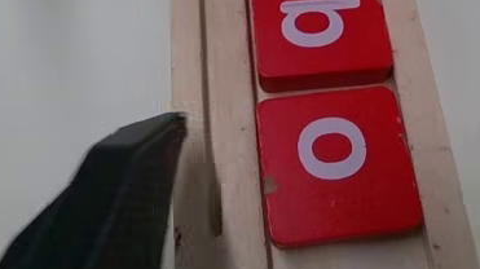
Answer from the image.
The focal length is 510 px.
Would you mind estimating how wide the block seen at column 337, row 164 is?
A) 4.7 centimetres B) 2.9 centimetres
B) 2.9 centimetres
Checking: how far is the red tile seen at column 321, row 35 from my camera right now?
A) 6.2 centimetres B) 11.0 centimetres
B) 11.0 centimetres
